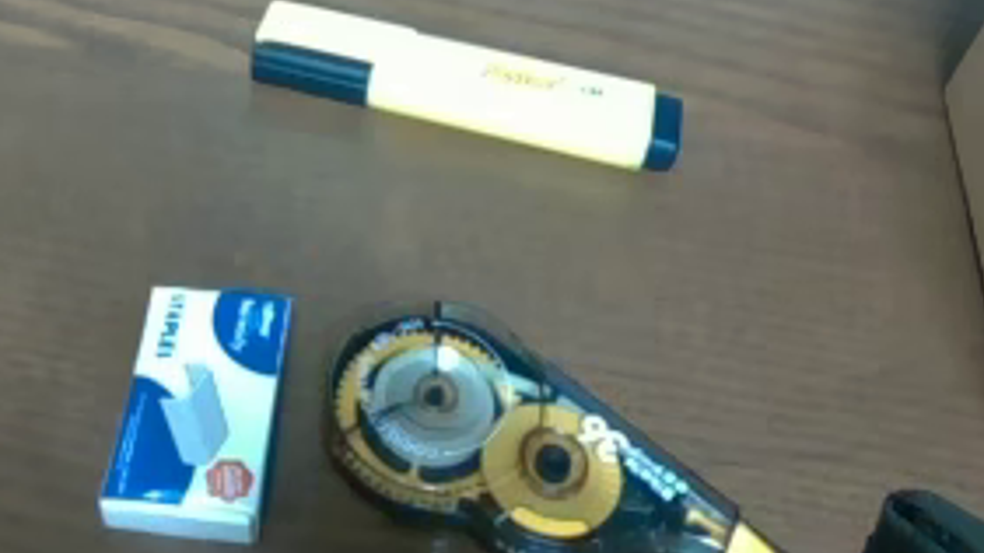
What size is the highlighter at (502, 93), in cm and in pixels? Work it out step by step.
Actual size ~ 11.6 cm
Opposite edges: (255, 36), (678, 135)
Size in the image = sqrt((678 - 255)**2 + (135 - 36)**2) = 434 px
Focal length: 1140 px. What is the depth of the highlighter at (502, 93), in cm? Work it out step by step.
Depth = focal length * actual size / size in the image = 1140 * 11.6 / 434 = 30.5 cm
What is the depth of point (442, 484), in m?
0.230
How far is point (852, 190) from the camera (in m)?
0.304
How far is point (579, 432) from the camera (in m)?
0.234
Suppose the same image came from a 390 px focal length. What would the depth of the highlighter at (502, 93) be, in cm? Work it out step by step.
Depth = focal length * actual size / size in the image = 390 * 11.6 / 434 = 10.4 cm
